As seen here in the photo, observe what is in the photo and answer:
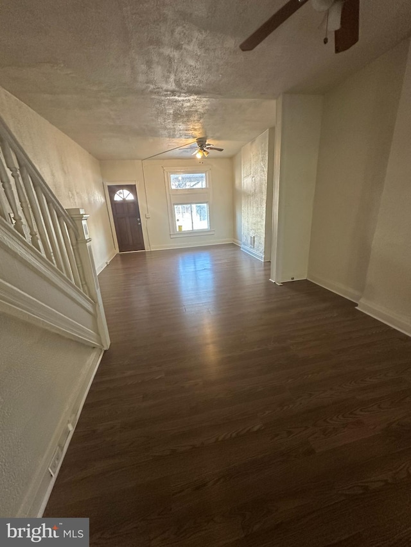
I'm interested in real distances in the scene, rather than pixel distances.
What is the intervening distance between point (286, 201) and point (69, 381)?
3359mm

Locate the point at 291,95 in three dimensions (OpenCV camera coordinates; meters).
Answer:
(1.18, -2.42, 2.75)

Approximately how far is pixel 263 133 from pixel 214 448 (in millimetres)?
5118

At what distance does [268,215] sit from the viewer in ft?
14.7

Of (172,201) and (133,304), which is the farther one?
(172,201)

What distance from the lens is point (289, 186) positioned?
3074mm

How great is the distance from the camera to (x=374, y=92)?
2.19 meters

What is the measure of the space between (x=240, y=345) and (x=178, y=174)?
231 inches

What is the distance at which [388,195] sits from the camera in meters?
2.05

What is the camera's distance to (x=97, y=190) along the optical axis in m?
5.55

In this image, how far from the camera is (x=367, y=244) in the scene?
249 centimetres

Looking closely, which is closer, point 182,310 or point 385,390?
point 385,390

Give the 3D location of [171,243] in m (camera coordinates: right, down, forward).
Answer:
(-1.16, -1.02, 6.84)

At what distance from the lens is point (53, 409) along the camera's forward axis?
1.17m

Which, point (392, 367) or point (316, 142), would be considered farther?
point (316, 142)

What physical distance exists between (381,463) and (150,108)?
429 centimetres

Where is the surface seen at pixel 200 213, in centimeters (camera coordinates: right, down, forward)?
(-16, -200, 677)

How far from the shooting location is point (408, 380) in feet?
4.94

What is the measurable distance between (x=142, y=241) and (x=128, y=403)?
5886 millimetres

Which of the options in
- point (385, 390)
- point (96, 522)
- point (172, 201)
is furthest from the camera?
point (172, 201)

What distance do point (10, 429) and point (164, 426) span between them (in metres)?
0.78

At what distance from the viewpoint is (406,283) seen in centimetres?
201

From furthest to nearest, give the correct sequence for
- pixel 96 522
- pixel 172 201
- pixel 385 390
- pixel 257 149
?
pixel 172 201
pixel 257 149
pixel 385 390
pixel 96 522
